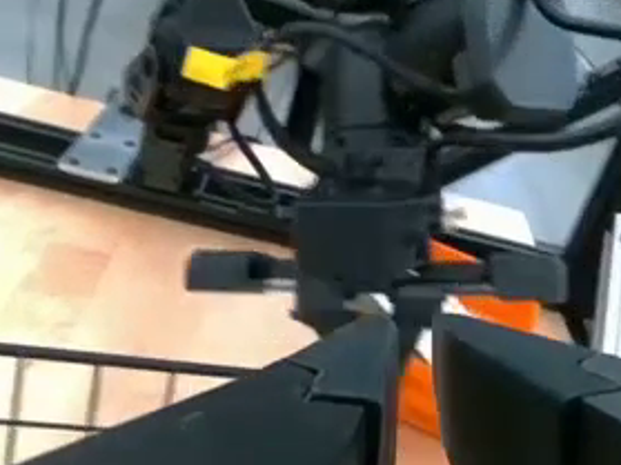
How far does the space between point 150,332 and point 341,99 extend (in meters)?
0.223

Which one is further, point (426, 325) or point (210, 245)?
point (210, 245)

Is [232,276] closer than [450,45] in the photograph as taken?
No

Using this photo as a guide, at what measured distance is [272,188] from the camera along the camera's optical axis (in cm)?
63.4

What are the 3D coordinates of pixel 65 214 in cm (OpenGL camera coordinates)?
(-18.9, 1.4, -56.4)

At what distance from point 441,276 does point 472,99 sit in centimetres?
8.7

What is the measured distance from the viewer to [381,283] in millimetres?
330

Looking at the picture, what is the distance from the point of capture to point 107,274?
516 millimetres

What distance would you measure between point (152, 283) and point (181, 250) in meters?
0.049

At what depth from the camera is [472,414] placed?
0.082 meters

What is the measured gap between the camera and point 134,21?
2995mm

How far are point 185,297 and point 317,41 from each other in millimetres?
233

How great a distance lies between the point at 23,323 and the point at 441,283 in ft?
0.893

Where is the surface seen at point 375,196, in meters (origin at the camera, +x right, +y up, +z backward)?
(0.027, 0.015, -0.303)

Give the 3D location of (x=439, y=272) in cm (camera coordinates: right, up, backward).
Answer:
(6.0, -1.8, -33.4)

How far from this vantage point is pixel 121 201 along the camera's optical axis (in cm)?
58.8

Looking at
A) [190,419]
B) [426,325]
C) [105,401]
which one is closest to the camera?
[190,419]

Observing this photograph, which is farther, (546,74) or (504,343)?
(546,74)

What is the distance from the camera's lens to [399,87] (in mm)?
321

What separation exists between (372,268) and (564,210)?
2.515m

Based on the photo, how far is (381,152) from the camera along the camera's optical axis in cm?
32.8

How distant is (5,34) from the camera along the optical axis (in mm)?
2902

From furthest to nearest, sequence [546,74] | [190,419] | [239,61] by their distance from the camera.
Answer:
[239,61] → [546,74] → [190,419]
